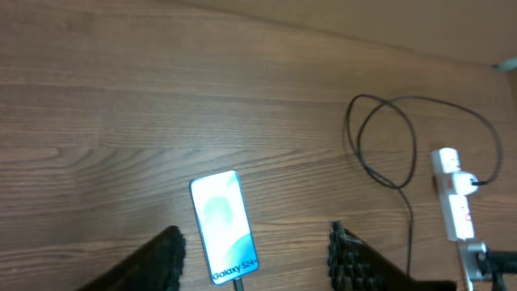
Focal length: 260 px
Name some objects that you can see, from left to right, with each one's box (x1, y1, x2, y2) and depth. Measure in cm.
- white blue smartphone box: [191, 171, 258, 285], 40.0 cm
- white power strip: [431, 148, 478, 241], 55.7 cm

